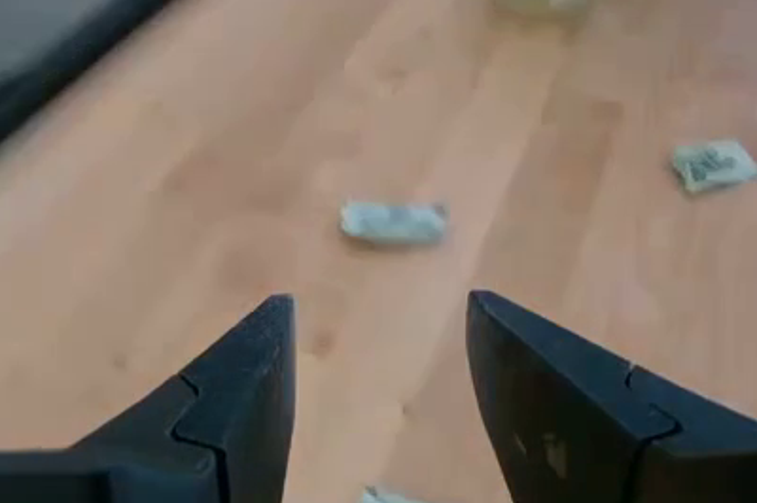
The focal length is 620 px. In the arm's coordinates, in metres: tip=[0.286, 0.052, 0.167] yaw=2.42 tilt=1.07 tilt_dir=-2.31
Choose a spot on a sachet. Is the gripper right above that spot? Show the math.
Sachet: pixel (392, 222)
Where the gripper would land: below the image
Error right in the image ≈ 0.033 m
Error up in the image ≈ 0.162 m
Image right, in the arm's axes = (cos(yaw), sin(yaw)) = (cos(2.42), sin(2.42)) = (-0.751, 0.661)
Image up, in the arm's axes = (-sin(yaw), cos(yaw)) = (-0.661, -0.751)
Move = error right × image right + error up × image up = 0.033 × (-0.751, 0.661) + 0.162 × (-0.661, -0.751) = (-0.132, -0.100) m
Goal = tip + move = (0.286, 0.052) + (-0.132, -0.100) = (0.154, -0.048) m
Length of the move = √((-0.132)² + (-0.100)²) = 0.166 m
Lined up (within 0.02 m)? 0.166 ≥ 0.02, so no
